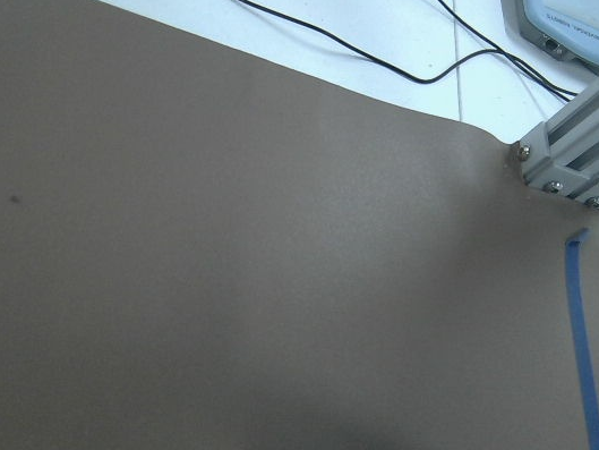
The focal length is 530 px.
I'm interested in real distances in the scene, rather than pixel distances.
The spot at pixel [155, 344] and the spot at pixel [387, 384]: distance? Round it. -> Approx. 4 in
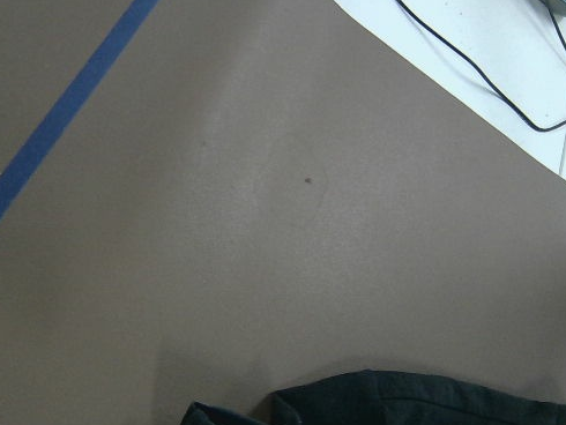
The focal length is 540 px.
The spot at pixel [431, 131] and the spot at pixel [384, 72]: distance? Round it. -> Approx. 2 in
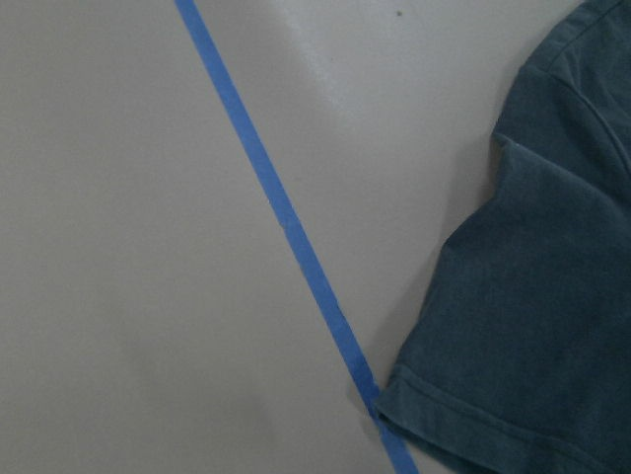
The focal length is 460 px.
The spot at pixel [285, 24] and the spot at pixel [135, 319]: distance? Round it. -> Approx. 7 in
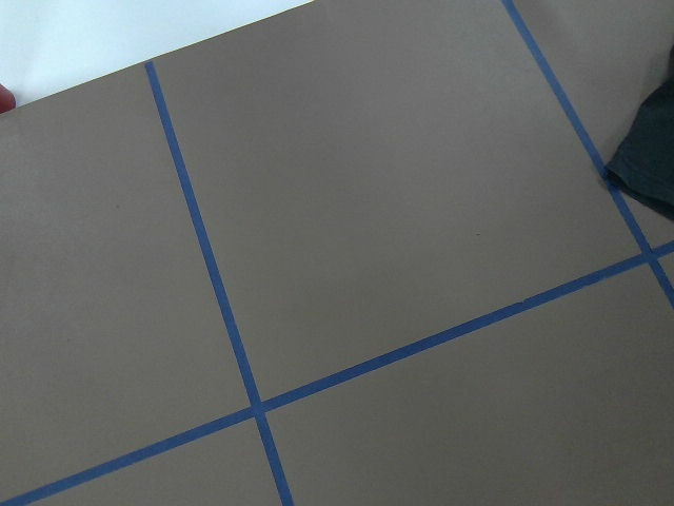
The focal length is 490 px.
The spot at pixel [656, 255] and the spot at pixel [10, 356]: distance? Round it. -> Approx. 25 in
